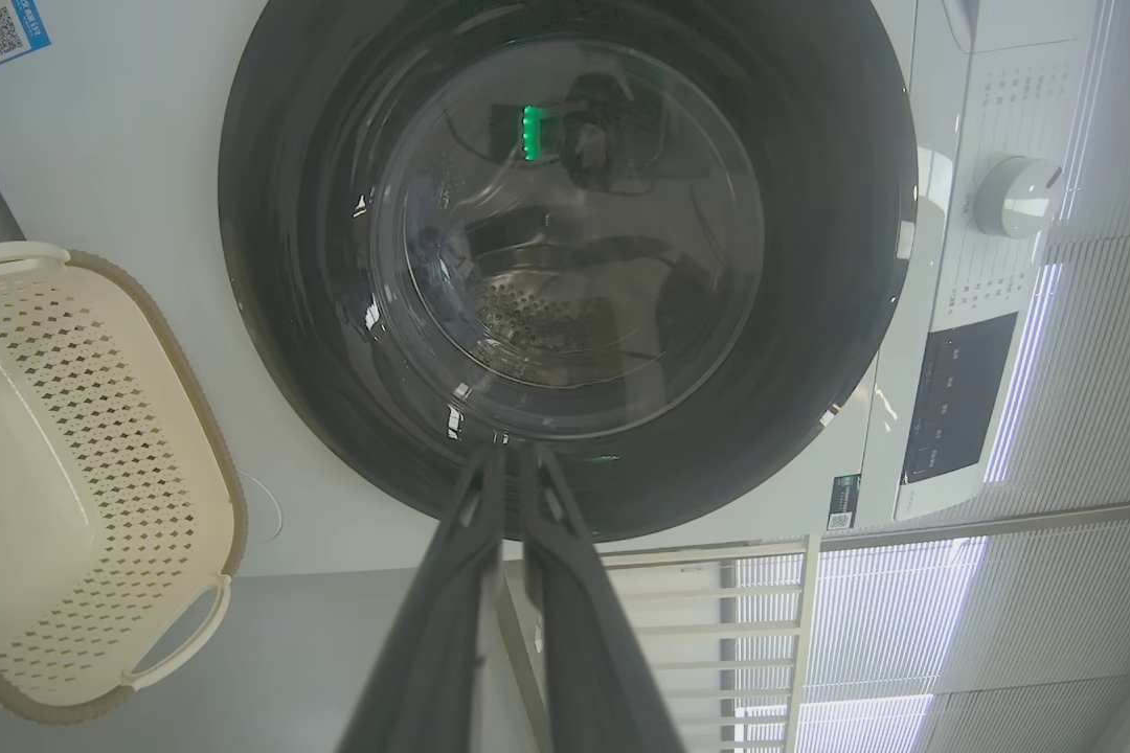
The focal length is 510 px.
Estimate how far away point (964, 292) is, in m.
0.378
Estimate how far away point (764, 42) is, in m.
0.288
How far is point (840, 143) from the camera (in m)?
0.304
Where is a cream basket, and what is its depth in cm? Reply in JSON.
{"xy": [52, 510], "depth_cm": 42.7}
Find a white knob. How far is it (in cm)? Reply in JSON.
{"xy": [1020, 191], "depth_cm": 33.2}
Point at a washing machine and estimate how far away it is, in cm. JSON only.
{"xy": [602, 228], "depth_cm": 37.9}
